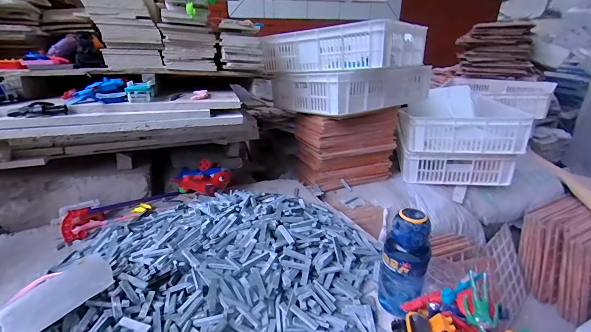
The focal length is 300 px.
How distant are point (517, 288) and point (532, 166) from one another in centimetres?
85.8

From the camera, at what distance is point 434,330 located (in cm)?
46.9

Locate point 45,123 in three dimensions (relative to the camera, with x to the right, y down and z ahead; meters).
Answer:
(-0.594, -0.100, 0.700)

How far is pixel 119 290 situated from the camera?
0.63 metres

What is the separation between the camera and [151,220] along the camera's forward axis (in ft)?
2.84

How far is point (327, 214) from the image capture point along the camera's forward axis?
3.077 feet

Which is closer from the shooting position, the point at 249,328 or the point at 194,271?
the point at 249,328

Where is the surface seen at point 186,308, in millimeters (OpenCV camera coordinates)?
(-228, 299, 617)

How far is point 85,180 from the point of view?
3.225 feet

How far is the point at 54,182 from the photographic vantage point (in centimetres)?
94.7

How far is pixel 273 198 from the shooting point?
917 mm

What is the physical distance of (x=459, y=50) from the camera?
246.0 cm

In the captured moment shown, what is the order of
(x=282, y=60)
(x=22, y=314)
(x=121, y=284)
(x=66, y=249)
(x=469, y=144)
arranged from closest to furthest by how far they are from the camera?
1. (x=22, y=314)
2. (x=121, y=284)
3. (x=66, y=249)
4. (x=282, y=60)
5. (x=469, y=144)

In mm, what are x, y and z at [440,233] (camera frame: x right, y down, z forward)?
(548, 256, 1116)

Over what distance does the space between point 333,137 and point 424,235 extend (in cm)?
63.2

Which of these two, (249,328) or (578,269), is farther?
(578,269)

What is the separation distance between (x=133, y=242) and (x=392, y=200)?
897mm

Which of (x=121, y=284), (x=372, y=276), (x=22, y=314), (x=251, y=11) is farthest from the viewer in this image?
(x=251, y=11)

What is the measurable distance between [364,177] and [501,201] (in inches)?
27.69

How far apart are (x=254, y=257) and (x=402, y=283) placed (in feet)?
1.10

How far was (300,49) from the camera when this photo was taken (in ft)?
3.39

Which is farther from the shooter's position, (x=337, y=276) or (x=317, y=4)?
(x=317, y=4)

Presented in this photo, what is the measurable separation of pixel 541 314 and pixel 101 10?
1963mm
